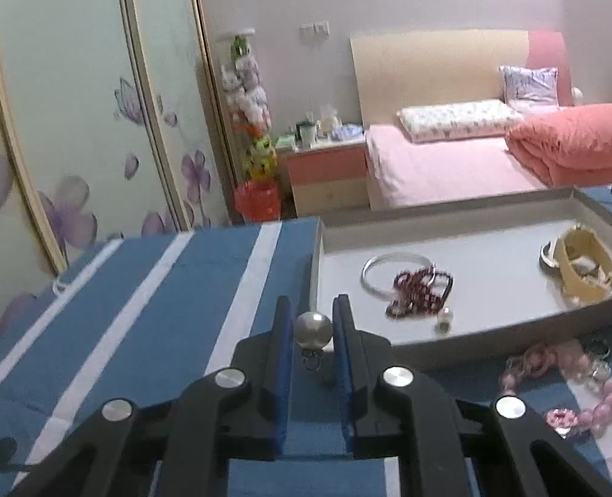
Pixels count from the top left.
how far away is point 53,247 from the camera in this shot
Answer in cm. 78.3 centimeters from the camera.
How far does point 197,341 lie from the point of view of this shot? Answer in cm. Point 197,341 sits about 30.8 centimeters away.
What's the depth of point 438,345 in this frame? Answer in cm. Roughly 22.0 centimeters.
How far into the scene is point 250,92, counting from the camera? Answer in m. Approximately 1.945 meters.
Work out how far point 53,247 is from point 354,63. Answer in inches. Around 73.1 inches.
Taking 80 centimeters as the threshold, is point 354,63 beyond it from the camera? Yes.
